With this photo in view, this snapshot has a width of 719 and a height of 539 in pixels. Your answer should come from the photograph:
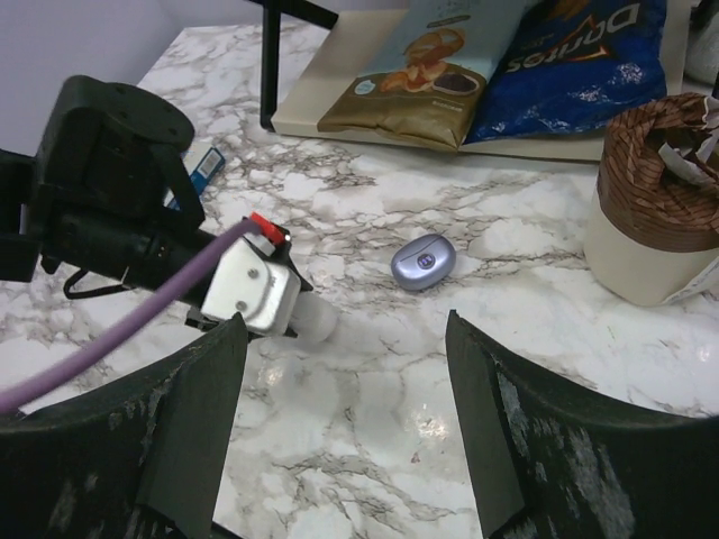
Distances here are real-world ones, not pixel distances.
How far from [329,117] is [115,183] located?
33.8cm

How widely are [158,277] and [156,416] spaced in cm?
23.7

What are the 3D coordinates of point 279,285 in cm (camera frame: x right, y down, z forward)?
(-4.7, 0.8, 25.0)

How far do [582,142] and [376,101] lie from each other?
0.755 ft

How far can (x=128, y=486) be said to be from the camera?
7.5cm

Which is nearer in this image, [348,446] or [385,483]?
[385,483]

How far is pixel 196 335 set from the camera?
48.0 cm

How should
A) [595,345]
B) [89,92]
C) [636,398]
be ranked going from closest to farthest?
[89,92] → [636,398] → [595,345]

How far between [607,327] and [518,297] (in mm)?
75

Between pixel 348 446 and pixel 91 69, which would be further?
pixel 91 69

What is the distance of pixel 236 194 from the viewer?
57.5cm

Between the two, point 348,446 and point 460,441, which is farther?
point 348,446

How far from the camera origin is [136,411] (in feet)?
0.255

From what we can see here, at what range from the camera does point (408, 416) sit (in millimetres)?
374

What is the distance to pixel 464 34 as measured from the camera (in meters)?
0.494

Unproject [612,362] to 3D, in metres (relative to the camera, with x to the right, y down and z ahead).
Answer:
(0.201, 0.072, 0.351)

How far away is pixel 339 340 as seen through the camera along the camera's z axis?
428 mm

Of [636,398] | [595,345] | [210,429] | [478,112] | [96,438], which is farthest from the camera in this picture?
[478,112]

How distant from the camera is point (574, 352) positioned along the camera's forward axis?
0.363 m

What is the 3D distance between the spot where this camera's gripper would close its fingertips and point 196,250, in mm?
195

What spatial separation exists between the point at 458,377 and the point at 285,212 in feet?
1.424

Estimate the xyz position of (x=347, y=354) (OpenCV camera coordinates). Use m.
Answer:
(-0.014, 0.078, 0.419)

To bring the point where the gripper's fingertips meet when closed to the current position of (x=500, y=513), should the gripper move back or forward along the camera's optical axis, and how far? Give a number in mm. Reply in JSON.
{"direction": "back", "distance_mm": 56}

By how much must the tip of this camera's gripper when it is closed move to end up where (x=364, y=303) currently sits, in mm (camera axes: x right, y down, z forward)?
(8, 12, 292)

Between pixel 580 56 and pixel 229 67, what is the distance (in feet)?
1.836

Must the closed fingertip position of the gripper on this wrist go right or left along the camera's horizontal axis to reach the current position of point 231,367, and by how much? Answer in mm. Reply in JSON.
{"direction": "left", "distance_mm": 33}

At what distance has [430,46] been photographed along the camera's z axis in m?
0.520
